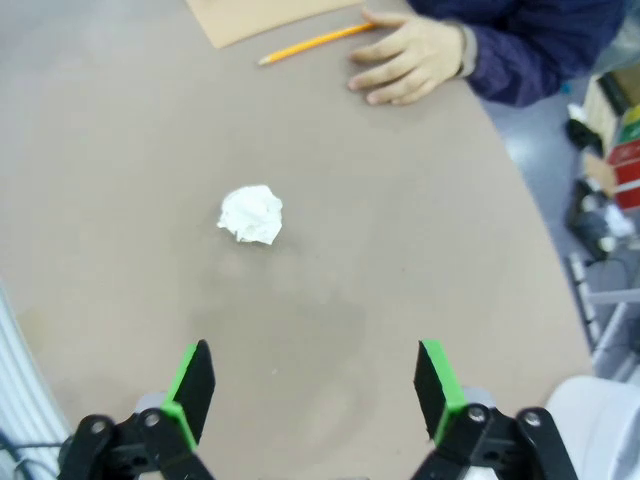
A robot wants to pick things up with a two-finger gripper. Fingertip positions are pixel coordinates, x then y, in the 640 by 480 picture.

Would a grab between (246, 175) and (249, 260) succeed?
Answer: Yes

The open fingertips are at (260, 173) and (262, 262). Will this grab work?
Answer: Yes

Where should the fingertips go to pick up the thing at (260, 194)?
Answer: [[215, 202], [290, 229]]

